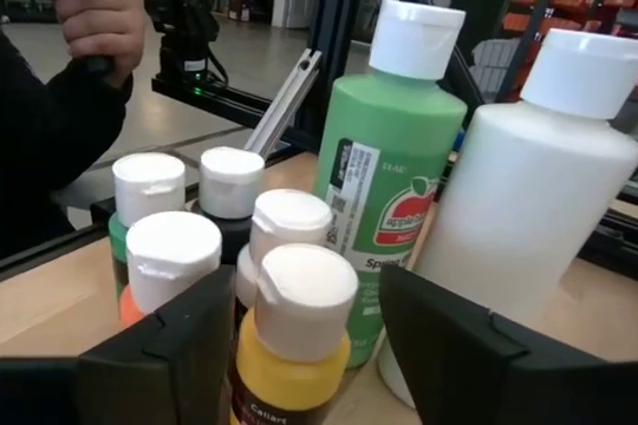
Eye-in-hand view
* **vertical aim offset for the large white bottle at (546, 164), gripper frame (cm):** up 3
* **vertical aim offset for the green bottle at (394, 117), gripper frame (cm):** up 4
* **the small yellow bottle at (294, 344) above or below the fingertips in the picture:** below
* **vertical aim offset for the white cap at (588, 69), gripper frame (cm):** up 6
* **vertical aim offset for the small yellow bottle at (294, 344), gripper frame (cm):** down 1
